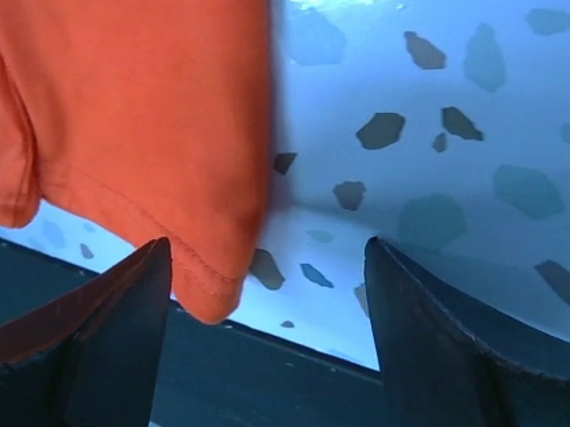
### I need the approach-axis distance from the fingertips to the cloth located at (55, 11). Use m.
0.060 m.

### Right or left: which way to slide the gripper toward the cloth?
Left.

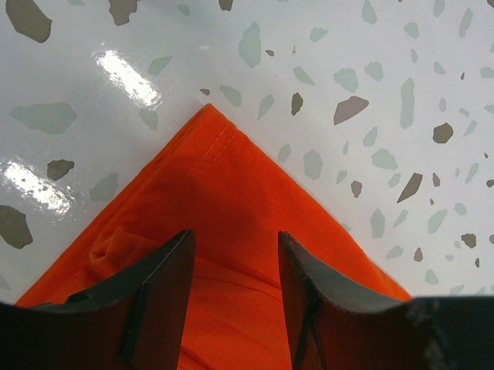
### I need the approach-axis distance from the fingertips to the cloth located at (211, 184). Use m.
0.027 m.

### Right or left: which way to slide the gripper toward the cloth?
Left.

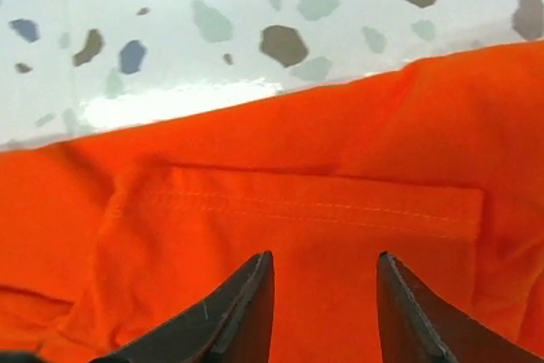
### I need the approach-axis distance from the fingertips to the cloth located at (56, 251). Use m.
0.055 m.

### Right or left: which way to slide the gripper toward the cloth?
Left.

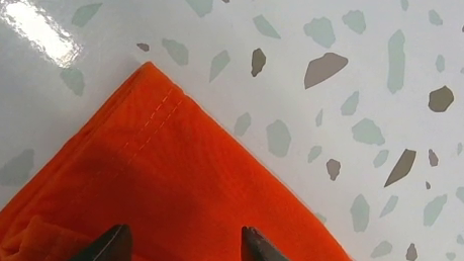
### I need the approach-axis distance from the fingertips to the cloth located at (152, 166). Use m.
0.028 m.

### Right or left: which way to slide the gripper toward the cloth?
Left.

